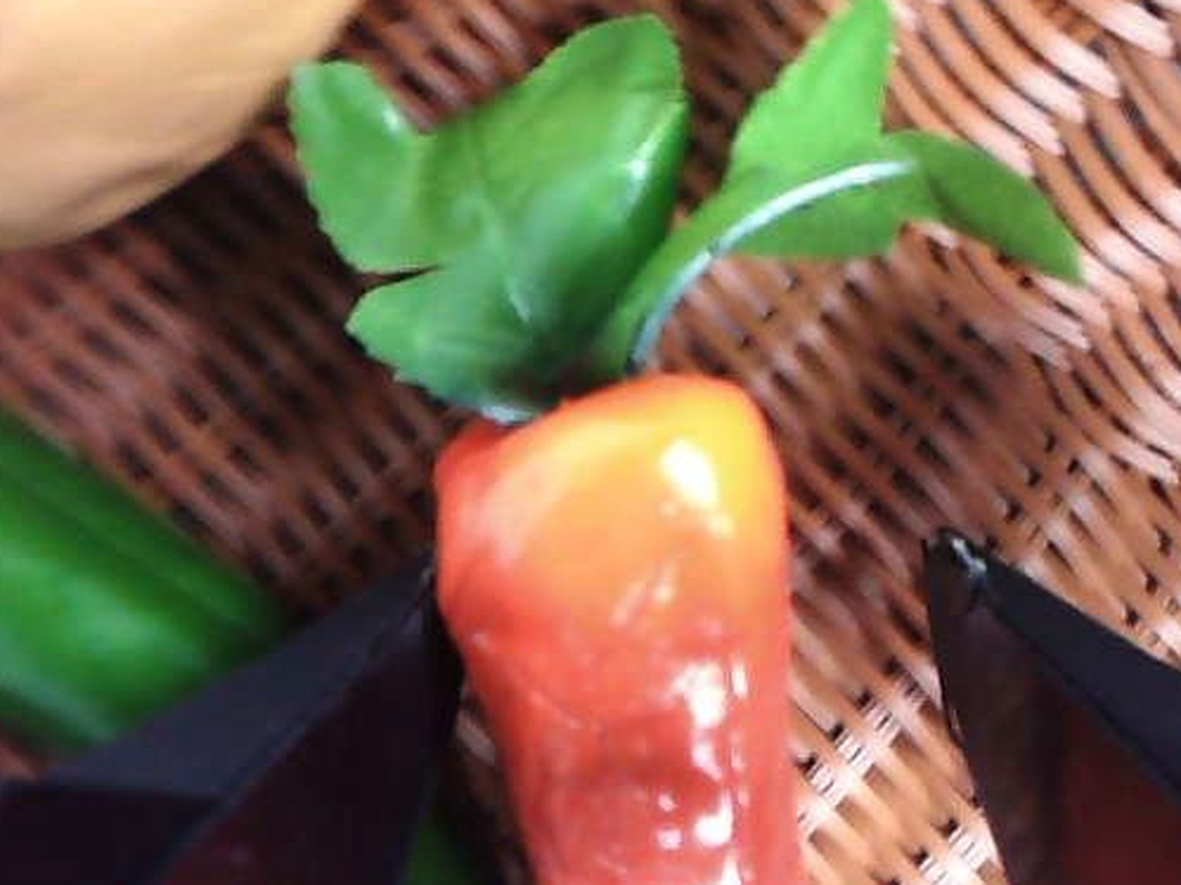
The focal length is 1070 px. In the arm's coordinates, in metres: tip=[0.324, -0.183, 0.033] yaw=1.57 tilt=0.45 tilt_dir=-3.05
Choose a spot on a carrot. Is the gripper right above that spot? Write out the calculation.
Carrot: pixel (623, 656)
Where the gripper would land: (705, 557)
Gap right in the picture ≈ -0.005 m
Gap up in the picture ≈ -0.003 m
Picture right, in the arm's axes = (cos(yaw), sin(yaw)) = (cos(1.57), sin(1.57)) = (0.001, 1.000)
Picture up, in the arm's axes = (-sin(yaw), cos(yaw)) = (-1.000, 0.001)
Move = gap right × picture right + gap up × picture up = -0.005 × (0.001, 1.000) + (-0.003) × (-1.000, 0.001) = (0.003, -0.005) m
Goal = tip + move = (0.324, -0.183) + (0.003, -0.005) = (0.327, -0.188) m
Distance to move = √(0.003² + (-0.005)²) = 0.006 m
Lined up (within 0.02 m)? 0.006 < 0.02, so yes
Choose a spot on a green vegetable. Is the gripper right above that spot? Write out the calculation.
Green vegetable: pixel (67, 590)
Where the gripper would land: (705, 557)
Gap right in the picture ≈ -0.068 m
Gap up in the picture ≈ 0.001 m
Picture right, in the arm's axes = (cos(yaw), sin(yaw)) = (cos(1.57), sin(1.57)) = (0.001, 1.000)
Picture up, in the arm's axes = (-sin(yaw), cos(yaw)) = (-1.000, 0.001)
Move = gap right × picture right + gap up × picture up = -0.068 × (0.001, 1.000) + 0.001 × (-1.000, 0.001) = (-0.001, -0.068) m
Goal = tip + move = (0.324, -0.183) + (-0.001, -0.068) = (0.323, -0.251) m
Distance to move = √((-0.001)² + (-0.068)²) = 0.068 m
Lined up (within 0.02 m)? 0.068 ≥ 0.02, so no
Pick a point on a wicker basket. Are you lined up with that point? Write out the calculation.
Wicker basket: pixel (1156, 211)
Where the gripper would land: (705, 557)
Gap right in the picture ≈ 0.052 m
Gap up in the picture ≈ 0.042 m
Picture right, in the arm's axes = (cos(yaw), sin(yaw)) = (cos(1.57), sin(1.57)) = (0.001, 1.000)
Picture up, in the arm's axes = (-sin(yaw), cos(yaw)) = (-1.000, 0.001)
Move = gap right × picture right + gap up × picture up = 0.052 × (0.001, 1.000) + 0.042 × (-1.000, 0.001) = (-0.042, 0.052) m
Goal = tip + move = (0.324, -0.183) + (-0.042, 0.052) = (0.282, -0.131) m
Distance to move = √((-0.042)² + 0.052²) = 0.067 m
Lined up (within 0.02 m)? 0.067 ≥ 0.02, so no
